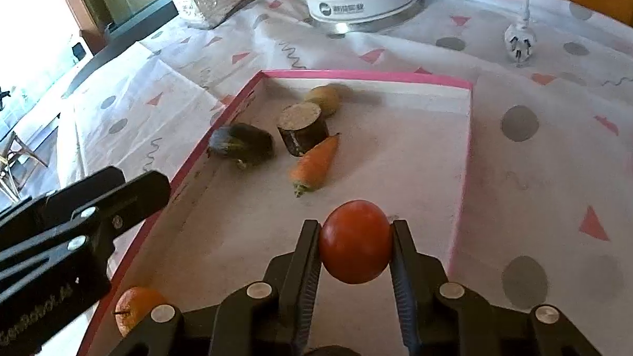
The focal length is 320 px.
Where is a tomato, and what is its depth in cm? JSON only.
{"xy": [356, 241], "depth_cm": 9.9}
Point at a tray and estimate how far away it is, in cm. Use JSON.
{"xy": [230, 249], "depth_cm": 18.8}
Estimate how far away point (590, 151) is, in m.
0.187
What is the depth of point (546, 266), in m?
0.147
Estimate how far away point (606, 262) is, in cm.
13.8
